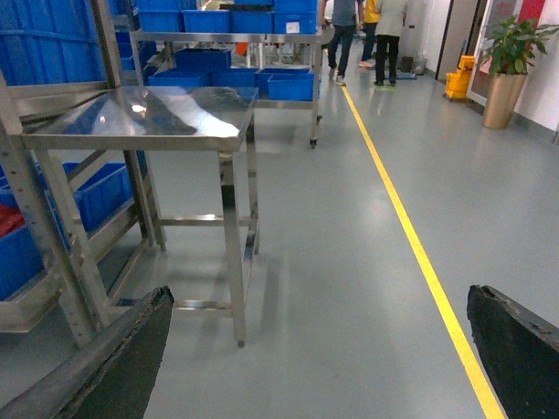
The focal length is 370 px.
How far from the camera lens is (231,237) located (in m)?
1.063

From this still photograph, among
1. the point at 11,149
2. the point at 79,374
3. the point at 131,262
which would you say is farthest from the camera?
the point at 131,262

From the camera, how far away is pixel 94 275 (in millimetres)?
1186

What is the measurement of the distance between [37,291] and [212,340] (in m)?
0.583

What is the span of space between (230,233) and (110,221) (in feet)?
2.438

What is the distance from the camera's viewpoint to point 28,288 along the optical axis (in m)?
1.062

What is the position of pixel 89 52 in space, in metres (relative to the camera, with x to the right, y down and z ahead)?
(-0.711, -0.587, 1.396)

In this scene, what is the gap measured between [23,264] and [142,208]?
2.164 ft

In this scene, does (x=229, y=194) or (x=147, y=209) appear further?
(x=147, y=209)

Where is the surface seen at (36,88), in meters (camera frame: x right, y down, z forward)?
(-0.697, -0.348, 1.071)

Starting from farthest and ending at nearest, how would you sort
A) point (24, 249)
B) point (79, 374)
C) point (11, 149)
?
point (24, 249)
point (11, 149)
point (79, 374)

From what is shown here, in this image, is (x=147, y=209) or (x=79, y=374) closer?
(x=79, y=374)

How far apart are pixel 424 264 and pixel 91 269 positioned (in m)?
1.422

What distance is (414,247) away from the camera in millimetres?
1878

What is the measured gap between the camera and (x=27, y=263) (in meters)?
1.105

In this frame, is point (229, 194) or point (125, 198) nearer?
point (229, 194)

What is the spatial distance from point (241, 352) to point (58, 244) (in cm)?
68.6

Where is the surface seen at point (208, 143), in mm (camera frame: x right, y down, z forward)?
(-177, -164, 929)

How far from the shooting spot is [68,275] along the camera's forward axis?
3.702 ft

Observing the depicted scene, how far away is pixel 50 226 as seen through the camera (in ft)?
3.431

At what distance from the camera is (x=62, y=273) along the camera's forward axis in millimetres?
1110

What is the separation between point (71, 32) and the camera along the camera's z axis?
1.298 m

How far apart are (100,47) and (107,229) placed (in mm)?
697
